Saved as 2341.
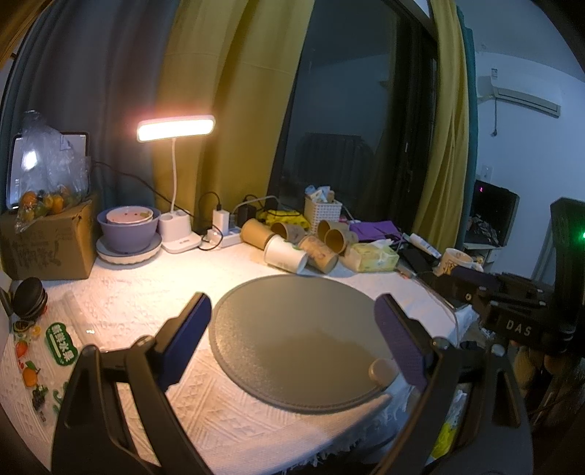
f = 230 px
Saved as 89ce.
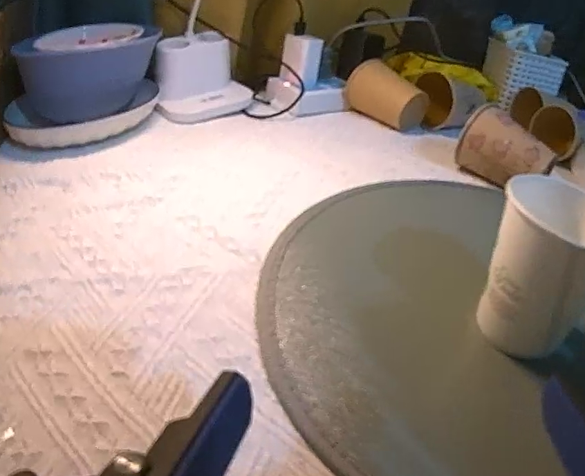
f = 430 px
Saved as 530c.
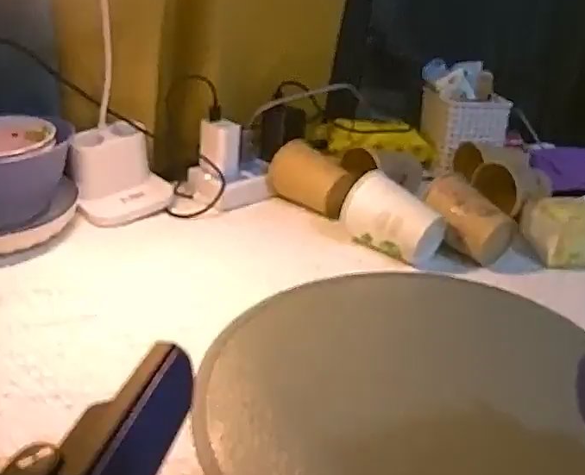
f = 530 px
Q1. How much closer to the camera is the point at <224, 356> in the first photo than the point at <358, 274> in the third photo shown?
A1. 8.3 in

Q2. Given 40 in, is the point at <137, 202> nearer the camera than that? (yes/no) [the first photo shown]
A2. yes

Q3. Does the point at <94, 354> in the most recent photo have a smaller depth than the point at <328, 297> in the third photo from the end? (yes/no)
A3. yes

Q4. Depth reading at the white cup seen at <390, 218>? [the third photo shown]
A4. 18.7 in

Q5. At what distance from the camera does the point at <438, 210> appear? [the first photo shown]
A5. 41.2 in

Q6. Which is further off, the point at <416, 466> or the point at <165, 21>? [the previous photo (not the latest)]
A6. the point at <165, 21>

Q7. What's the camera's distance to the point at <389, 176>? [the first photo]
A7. 47.1 in

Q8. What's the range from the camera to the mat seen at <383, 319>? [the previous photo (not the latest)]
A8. 8.6 in

